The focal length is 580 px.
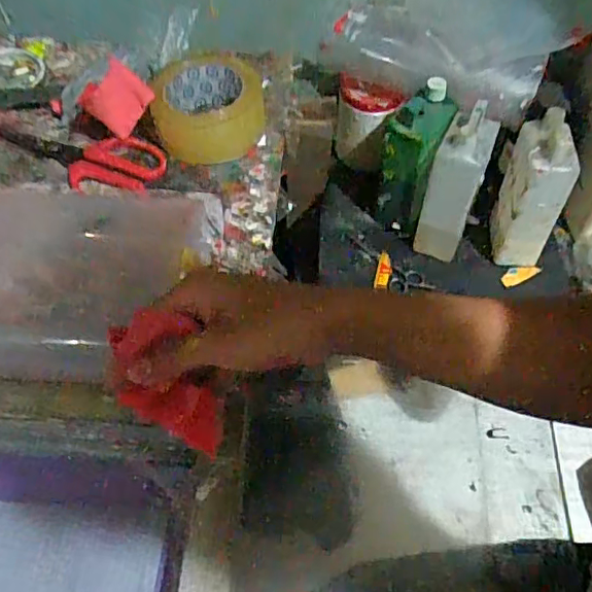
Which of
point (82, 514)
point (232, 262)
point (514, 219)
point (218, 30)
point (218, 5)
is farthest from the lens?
point (218, 30)

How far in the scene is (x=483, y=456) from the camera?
43.5cm

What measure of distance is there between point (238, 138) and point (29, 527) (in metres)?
0.395

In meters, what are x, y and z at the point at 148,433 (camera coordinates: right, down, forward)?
(-0.107, 0.101, 0.424)

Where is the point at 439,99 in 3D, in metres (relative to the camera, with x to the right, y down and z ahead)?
(0.181, -0.249, 0.738)

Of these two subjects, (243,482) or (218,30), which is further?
(218,30)

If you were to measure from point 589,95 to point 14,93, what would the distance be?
66.9 cm

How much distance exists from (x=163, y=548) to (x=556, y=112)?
65.1 centimetres

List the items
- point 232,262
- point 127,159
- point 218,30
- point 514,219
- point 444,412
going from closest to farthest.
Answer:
point 444,412 → point 232,262 → point 127,159 → point 514,219 → point 218,30

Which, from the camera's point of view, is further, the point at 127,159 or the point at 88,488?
the point at 127,159

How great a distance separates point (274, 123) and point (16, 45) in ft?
1.176

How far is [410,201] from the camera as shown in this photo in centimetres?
81.8

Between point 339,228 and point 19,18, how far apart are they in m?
0.517

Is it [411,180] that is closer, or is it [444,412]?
[444,412]

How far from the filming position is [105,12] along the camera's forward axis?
2.494 ft

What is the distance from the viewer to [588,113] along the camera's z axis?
0.704 m

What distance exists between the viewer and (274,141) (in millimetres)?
601

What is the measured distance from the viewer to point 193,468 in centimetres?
42.6

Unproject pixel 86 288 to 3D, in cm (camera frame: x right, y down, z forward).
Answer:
(-17.8, -0.6, 49.6)

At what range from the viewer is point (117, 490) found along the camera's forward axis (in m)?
0.413

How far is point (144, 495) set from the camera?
0.412 meters

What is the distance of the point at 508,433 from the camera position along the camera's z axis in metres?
0.440

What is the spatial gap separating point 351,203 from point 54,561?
0.582 metres
